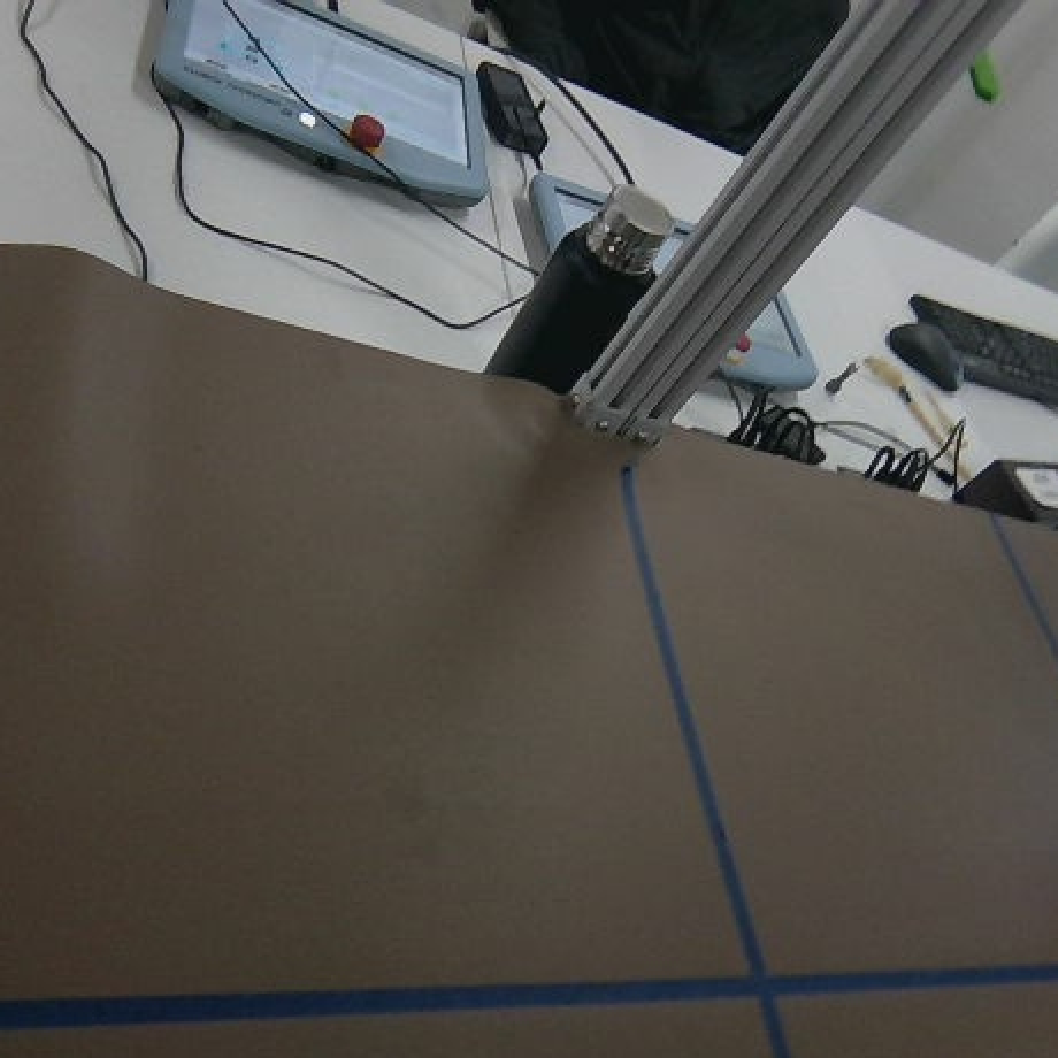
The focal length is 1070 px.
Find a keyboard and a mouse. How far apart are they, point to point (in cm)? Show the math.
Keyboard: pixel (1008, 357), depth ~ 141.6 cm
Mouse: pixel (921, 343), depth ~ 127.9 cm
Offset across the image ~ 16.1 cm
Depth offset = 141.6 - 127.9 = 13.7 cm
Straight-line distance = sqrt(offset across the image**2 + depth offset**2) = sqrt(16.1**2 + 13.7**2) = 21.1 cm
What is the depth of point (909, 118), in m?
0.567
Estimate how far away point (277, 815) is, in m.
0.469
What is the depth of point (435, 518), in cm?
61.6
